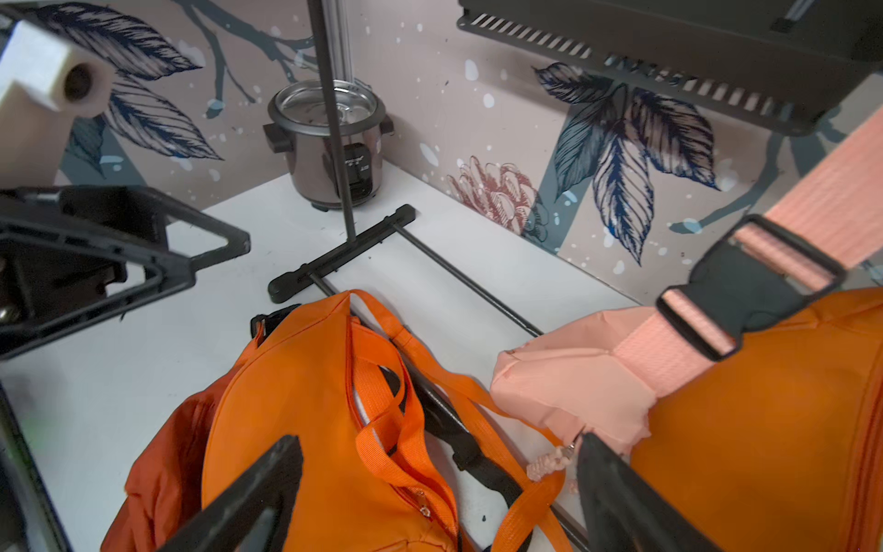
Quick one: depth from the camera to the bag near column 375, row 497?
32.7 cm
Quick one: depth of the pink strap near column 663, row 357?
22.3 cm
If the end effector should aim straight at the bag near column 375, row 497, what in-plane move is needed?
left by 6.9 cm, then down by 25.7 cm
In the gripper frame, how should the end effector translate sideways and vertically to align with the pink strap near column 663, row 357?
right by 16.1 cm, then down by 6.3 cm
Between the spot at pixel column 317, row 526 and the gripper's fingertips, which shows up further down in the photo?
the spot at pixel column 317, row 526
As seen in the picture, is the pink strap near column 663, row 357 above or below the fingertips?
above
